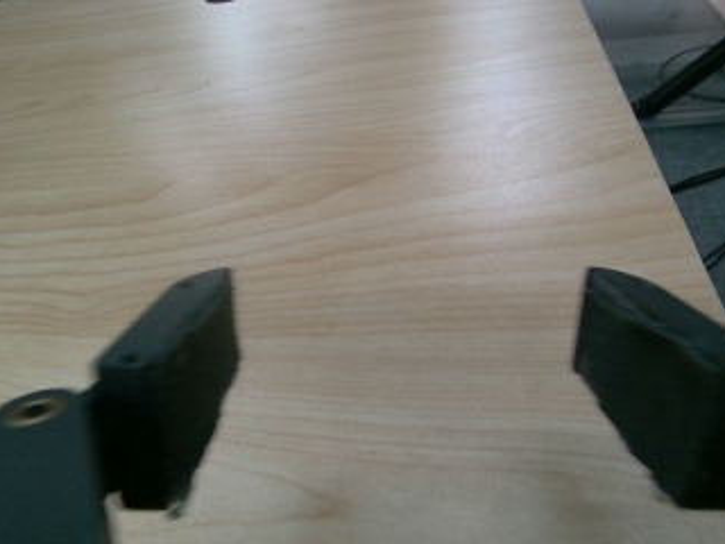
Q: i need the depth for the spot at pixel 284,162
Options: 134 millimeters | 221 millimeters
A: 221 millimeters
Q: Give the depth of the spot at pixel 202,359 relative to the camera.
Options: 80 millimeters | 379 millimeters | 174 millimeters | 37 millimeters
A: 80 millimeters
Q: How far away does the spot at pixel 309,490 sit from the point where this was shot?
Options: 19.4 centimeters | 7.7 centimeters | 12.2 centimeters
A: 12.2 centimeters
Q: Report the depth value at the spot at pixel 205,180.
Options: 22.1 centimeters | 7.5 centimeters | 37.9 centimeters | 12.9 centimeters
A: 22.1 centimeters
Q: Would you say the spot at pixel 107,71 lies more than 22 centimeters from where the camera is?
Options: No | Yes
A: Yes
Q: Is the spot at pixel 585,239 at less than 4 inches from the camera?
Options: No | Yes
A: No
